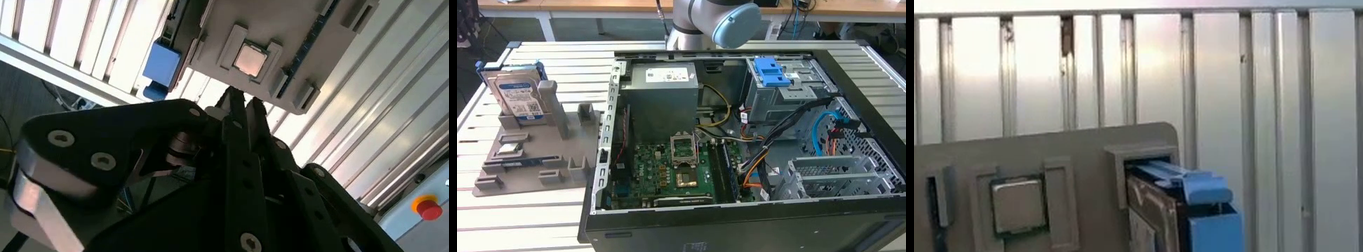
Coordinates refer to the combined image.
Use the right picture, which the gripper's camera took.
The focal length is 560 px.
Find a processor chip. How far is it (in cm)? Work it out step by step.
Location: (1018, 203)
Opposite edges: (1016, 180), (1021, 233)
Span in the image = sqrt((1021 - 1016)^2 + (233 - 180)^2) = 53 px
Physical span: about 3.4 cm
Distance = focal length * physical span / span in the image = 560 * 3.4 / 53 = 35.9 cm
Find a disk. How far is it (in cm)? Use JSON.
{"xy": [1162, 248], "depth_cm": 24.0}
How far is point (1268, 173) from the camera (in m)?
0.38
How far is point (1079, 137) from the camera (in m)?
0.36
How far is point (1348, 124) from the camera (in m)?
0.38
